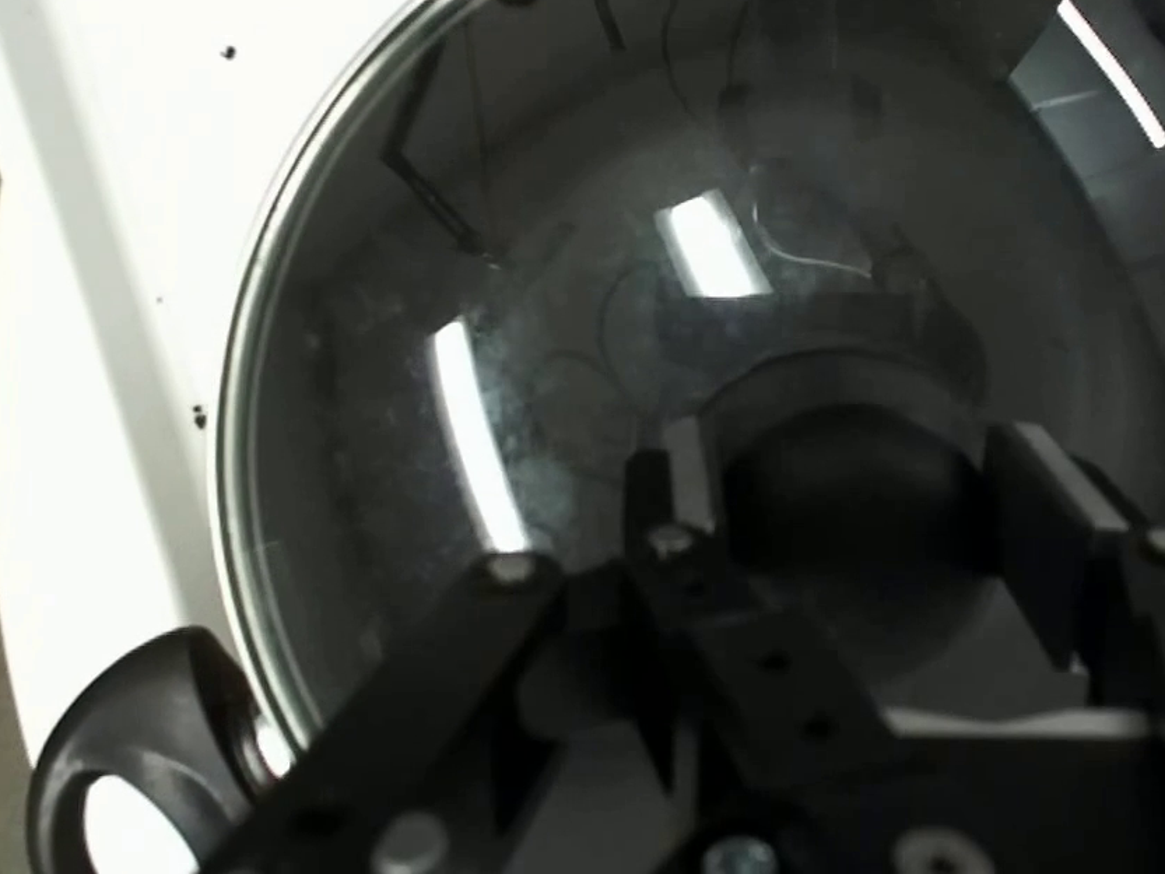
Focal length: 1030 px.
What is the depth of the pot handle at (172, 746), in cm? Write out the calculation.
Physical size ≈ 4.8 cm
Edges: (38, 760), (256, 738)
Size in the image = √((256 - 38)² + (760 - 738)²) = 219 px
Distance = focal length · physical size / size in the image = 1030 · 4.8 / 219 = 22.6 cm
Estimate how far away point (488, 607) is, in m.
0.11
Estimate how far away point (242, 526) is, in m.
0.21
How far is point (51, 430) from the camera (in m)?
0.33
